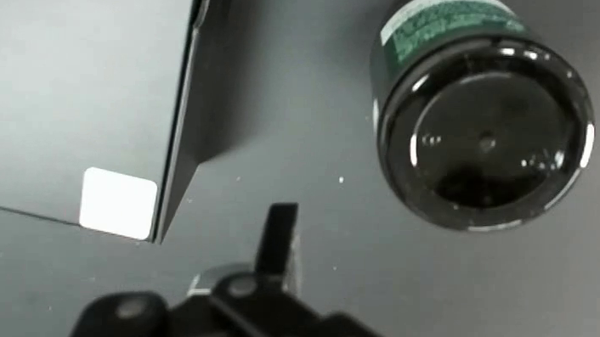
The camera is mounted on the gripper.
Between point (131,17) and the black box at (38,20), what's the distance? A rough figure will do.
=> 0.03 m.
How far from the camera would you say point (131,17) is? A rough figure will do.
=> 0.21 m.
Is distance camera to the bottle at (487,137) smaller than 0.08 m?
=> No.
